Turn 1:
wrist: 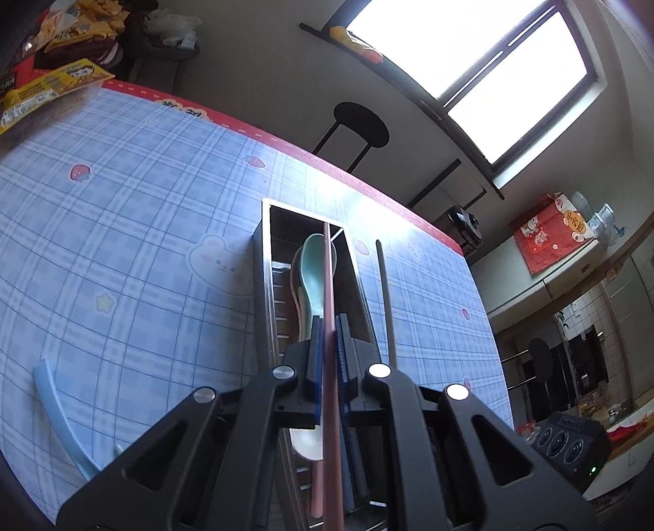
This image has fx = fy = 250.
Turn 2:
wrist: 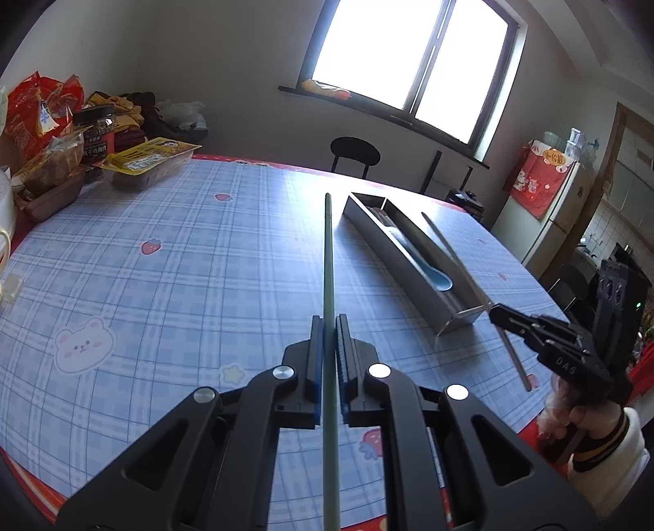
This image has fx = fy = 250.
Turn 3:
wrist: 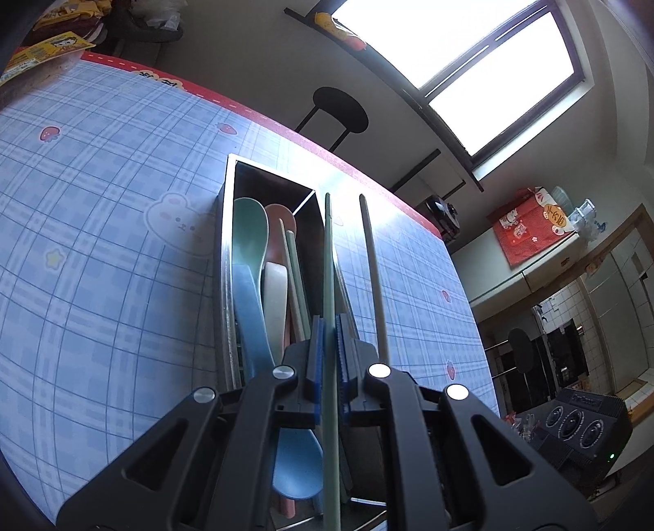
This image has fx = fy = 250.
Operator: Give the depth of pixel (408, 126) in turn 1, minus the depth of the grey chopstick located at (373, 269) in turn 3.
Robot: 34.7 in
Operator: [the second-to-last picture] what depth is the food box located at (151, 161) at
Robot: 12.5 in
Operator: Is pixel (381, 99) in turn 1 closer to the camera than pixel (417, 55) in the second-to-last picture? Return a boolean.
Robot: true
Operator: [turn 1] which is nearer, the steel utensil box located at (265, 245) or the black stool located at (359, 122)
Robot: the steel utensil box
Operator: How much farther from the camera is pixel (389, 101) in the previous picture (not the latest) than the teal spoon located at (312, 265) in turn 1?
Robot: 41.5 in
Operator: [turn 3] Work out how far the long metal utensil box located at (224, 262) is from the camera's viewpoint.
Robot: 5.3 in
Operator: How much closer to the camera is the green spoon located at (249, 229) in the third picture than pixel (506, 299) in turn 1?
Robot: 47.9 in
